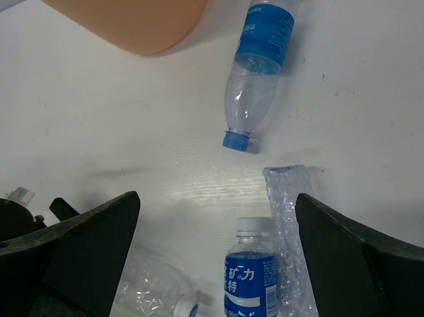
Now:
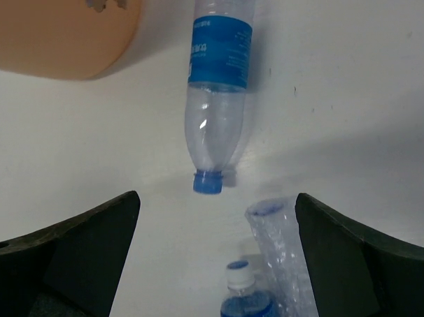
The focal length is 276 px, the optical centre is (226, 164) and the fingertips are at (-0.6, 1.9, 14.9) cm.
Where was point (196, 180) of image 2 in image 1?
[226, 136]
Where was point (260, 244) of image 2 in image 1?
[272, 201]
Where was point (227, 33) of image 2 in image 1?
[274, 18]
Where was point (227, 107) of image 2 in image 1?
[262, 83]
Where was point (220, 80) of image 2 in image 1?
[262, 53]
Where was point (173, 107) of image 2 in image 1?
[217, 82]
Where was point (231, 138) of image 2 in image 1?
[262, 107]
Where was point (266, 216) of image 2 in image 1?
[281, 173]
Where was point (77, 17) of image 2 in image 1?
out of view
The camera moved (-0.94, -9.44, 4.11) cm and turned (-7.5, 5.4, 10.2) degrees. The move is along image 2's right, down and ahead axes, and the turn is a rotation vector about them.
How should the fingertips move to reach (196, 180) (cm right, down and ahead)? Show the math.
Same point in image 1: (226, 136)
Lens distortion: small
Without the rotation = (226, 136) rotated by (7.5, -5.4, -10.2) degrees = (191, 102)
Parallax in y = 102 − 180 = -78 px
Pixels from centre = 102 − 164 = -62 px
Depth = (focal length × move down − pixels from centre × move ahead) ÷ parallax = (276 × (-9.44) − (-62) × 4.11) ÷ (-78) = (-2605.44 − (-254.82)) ÷ (-78) = -2350.62 ÷ (-78) = 30.1 cm
Right of the camera = (x − centre x) × depth ÷ focal length = (196 − 226) × 30.1 ÷ 276 = -3.3 cm
Down from the camera = (y − centre y) × depth ÷ focal length = (180 − 164) × 30.1 ÷ 276 = 1.7 cm
Offset = (right, down, depth) − fingertips = (-3.3, 1.7, 30.1) − (-0.6, 1.9, 14.9) = (-2.7, -0.2, 15.2) cm
Would the fingertips close on that exact spot? no
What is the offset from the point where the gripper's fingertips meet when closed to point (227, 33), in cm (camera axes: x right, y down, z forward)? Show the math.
Same point in image 1: (274, 18)
Lens distortion: small
Without the rotation = (274, 18) rotated by (7.5, -5.4, -10.2) degrees = (219, -35)
Parallax in y = -35 − 33 = -68 px
Pixels from centre = -35 − 164 = -199 px
Depth = (focal length × move down − pixels from centre × move ahead) ÷ parallax = (276 × (-9.44) − (-199) × 4.11) ÷ (-68) = (-2605.44 − (-817.89)) ÷ (-68) = -1787.55 ÷ (-68) = 26.3 cm
Right of the camera = (x − centre x) × depth ÷ focal length = (227 − 226) × 26.3 ÷ 276 = 0.1 cm
Down from the camera = (y − centre y) × depth ÷ focal length = (33 − 164) × 26.3 ÷ 276 = -12.5 cm
Offset = (right, down, depth) − fingertips = (0.1, -12.5, 26.3) − (-0.6, 1.9, 14.9) = (0.7, -14.4, 11.4) cm
Would the fingertips close on that exact spot? no
